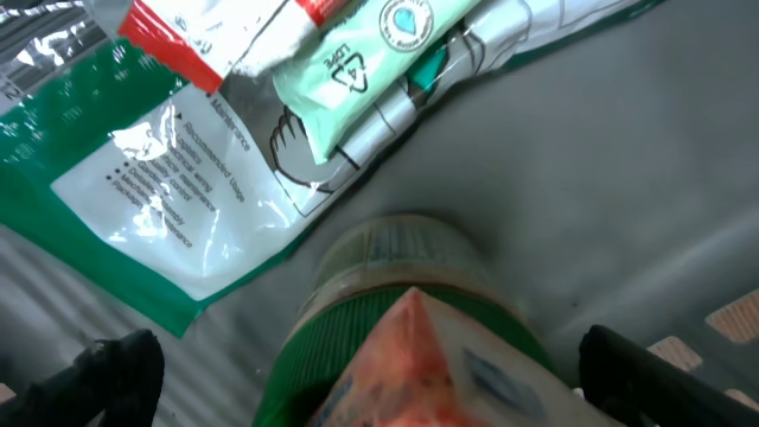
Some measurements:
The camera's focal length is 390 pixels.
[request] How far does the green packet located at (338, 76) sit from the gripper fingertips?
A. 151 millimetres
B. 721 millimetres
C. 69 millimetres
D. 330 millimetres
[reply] C
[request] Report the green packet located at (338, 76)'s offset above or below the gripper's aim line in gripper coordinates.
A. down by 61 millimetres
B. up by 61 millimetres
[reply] B
